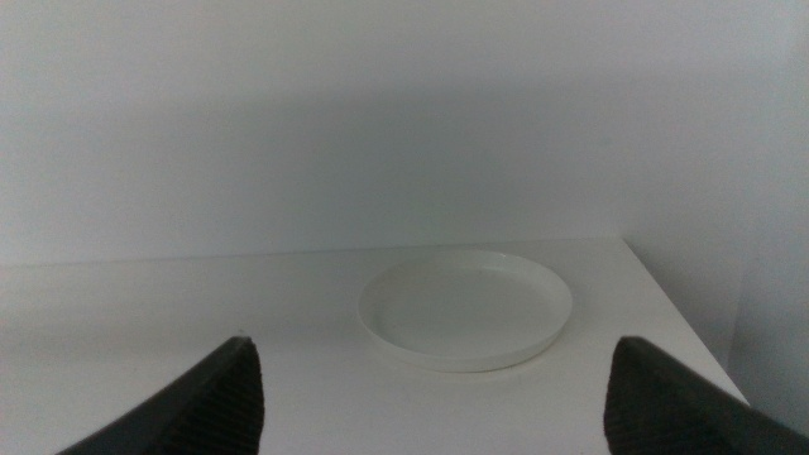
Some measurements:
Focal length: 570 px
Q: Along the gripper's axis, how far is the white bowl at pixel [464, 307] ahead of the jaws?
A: 0.363 m
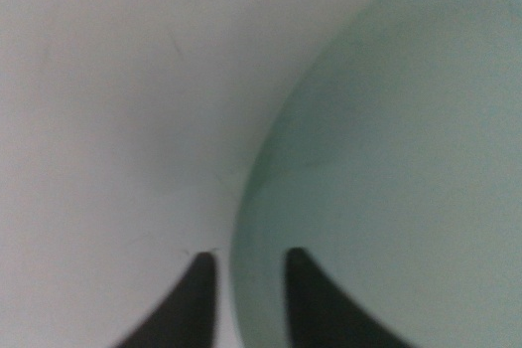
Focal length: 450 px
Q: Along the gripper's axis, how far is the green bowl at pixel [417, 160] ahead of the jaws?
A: 0.052 m
